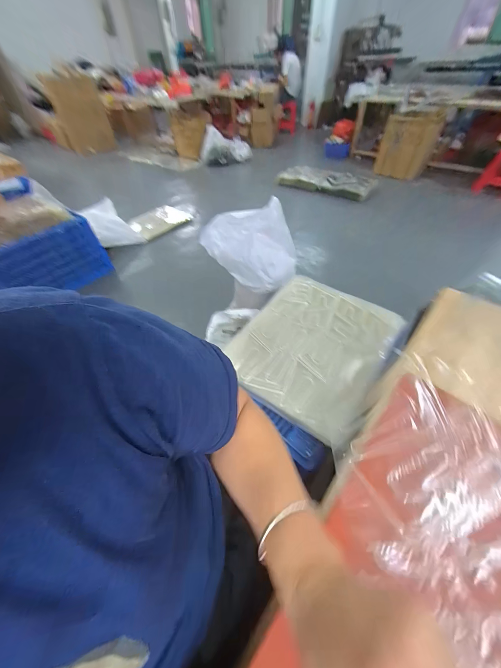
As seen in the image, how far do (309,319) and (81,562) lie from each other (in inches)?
32.23

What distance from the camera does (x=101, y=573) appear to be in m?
0.143

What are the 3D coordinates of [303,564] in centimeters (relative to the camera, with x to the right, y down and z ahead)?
(3.8, 16.7, 17.2)

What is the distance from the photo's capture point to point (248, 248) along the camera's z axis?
1.105m

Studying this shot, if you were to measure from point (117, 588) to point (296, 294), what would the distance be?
91.3cm

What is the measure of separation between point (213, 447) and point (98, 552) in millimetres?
118

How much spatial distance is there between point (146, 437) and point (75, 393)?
53mm

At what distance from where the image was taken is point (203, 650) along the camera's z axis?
0.989ft

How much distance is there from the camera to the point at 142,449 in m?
0.152

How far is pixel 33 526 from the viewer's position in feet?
0.393

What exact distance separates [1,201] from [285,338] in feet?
7.391

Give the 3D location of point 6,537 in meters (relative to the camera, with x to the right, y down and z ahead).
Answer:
(-0.117, 0.097, 0.113)

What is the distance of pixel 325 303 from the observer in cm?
90.1

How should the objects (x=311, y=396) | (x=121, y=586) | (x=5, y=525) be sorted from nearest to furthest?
(x=5, y=525) < (x=121, y=586) < (x=311, y=396)

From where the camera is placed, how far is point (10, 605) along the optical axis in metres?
0.116

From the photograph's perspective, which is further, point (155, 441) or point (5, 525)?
point (155, 441)

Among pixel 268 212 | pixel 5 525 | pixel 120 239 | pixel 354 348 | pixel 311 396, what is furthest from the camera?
pixel 120 239

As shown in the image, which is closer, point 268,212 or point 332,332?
point 332,332

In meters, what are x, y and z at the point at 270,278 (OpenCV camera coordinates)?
(0.097, -0.274, 1.169)

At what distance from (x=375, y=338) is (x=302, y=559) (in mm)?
735

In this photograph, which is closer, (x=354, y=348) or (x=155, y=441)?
(x=155, y=441)

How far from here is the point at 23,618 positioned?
121 mm

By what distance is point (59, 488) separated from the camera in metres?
0.125
